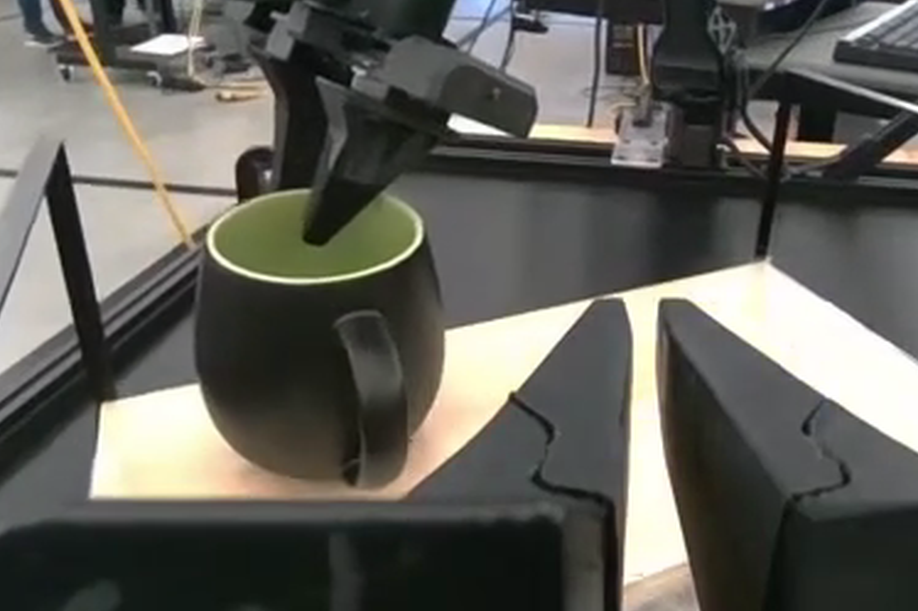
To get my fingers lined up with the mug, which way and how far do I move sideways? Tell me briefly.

Measured sideways from the fingers, the position of the mug is 10.2cm to the left.

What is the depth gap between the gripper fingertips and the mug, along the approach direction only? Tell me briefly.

The mug lies ahead of the gripper tips, along the gripper axis, by 15.6cm.

